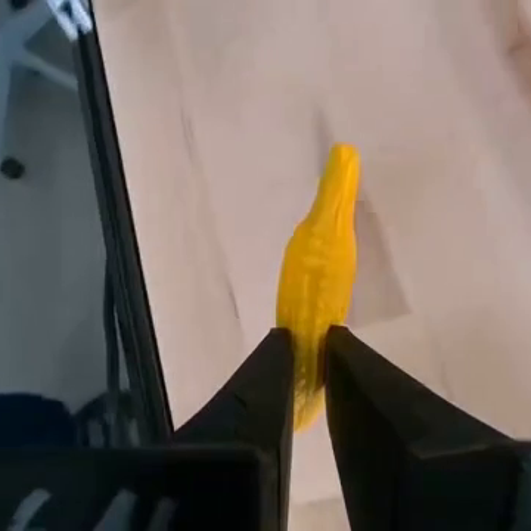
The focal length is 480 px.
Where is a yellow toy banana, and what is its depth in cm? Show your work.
Pixel: (319, 267)
Edges: (281, 280), (350, 292)
Size in the image = √((350 − 281)² + (292 − 280)²) = 70 px
True size ≈ 1.6 cm
Distance from the camera = focal length × true size ÷ size in the image = 480 × 1.6 ÷ 70 = 11.0 cm
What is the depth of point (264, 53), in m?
0.266
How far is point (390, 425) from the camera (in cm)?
6.2
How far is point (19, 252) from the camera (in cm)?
146.2
